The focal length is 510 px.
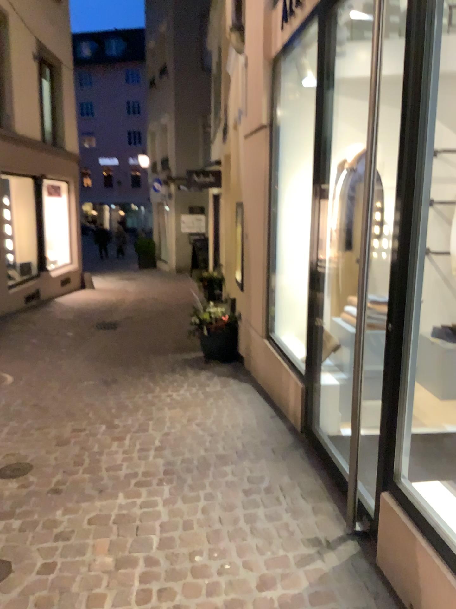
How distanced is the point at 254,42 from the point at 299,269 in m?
1.75

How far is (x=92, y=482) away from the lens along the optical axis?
9.02 feet

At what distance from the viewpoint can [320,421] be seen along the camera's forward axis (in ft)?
10.8

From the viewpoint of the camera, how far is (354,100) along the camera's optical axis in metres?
3.88

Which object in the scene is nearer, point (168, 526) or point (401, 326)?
point (401, 326)

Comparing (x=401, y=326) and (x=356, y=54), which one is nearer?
(x=401, y=326)

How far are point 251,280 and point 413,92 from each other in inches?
103

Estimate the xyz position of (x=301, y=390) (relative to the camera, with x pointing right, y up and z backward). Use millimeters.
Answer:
(465, -575, -3178)

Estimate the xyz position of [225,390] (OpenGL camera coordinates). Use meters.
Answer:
(-0.01, -0.78, -4.28)

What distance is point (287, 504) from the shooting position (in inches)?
98.2

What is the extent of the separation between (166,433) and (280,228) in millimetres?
1925

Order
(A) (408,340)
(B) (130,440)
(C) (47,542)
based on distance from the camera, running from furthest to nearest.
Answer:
(B) (130,440)
(C) (47,542)
(A) (408,340)

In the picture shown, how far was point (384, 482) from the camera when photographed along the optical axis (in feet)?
6.74

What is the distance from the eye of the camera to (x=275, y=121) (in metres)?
4.20

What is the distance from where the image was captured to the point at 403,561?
182 cm

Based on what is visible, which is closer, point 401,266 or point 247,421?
point 401,266

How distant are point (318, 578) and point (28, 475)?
174 centimetres

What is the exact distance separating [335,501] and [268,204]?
2.53 meters

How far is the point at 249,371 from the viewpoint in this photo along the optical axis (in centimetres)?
451

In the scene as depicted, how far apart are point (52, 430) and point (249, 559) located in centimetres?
194

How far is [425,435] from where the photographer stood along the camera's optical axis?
335 cm

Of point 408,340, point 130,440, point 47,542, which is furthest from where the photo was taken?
point 130,440

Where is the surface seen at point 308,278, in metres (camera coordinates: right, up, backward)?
(0.50, 0.12, -3.14)
